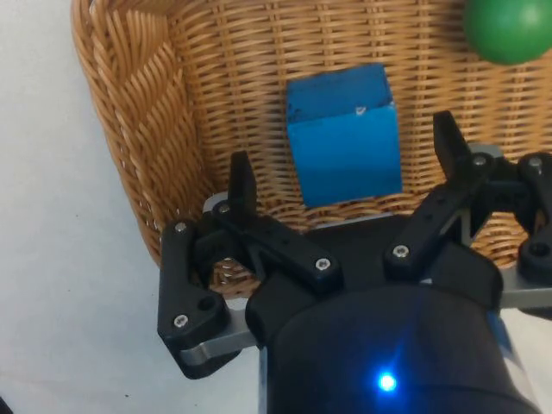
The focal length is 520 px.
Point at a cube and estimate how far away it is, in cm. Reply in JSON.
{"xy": [344, 133], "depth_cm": 22.7}
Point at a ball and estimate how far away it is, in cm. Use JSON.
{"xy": [509, 26], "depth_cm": 22.3}
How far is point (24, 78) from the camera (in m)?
0.299
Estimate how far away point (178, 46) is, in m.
0.270
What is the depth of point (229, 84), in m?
0.284
